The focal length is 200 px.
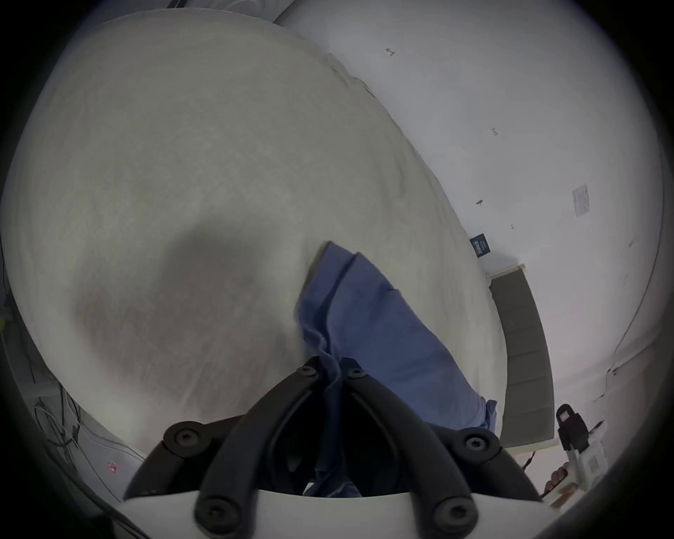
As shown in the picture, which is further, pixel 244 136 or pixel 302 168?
pixel 302 168

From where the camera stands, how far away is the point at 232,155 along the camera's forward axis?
107mm

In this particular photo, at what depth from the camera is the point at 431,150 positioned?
87.5cm

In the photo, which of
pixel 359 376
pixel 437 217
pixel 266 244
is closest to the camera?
pixel 359 376

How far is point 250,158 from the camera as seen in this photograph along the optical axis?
117 millimetres

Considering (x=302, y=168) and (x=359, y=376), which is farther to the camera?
(x=302, y=168)

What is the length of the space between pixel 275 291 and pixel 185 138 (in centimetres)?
11.6

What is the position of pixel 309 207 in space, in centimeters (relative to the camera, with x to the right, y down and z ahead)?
(-2.0, -4.7, 14.3)

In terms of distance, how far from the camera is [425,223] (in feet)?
1.12

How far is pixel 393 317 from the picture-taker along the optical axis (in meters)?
0.16

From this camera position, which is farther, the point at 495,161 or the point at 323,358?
the point at 495,161

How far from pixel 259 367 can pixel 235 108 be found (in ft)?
0.63

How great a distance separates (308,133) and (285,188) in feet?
0.31

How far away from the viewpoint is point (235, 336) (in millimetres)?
82

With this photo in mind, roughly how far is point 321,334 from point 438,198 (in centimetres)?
69.8

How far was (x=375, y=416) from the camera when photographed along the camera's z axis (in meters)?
0.06

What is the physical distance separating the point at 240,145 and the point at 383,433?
177 mm

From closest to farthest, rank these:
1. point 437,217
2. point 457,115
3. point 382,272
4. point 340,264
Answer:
point 340,264 < point 382,272 < point 437,217 < point 457,115

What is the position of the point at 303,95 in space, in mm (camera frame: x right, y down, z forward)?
(-46, -238, 201)

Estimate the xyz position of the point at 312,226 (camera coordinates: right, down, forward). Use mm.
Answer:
(-18, -31, 139)

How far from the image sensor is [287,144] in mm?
148

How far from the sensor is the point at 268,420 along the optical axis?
5.1 centimetres

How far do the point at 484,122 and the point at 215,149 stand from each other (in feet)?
3.99
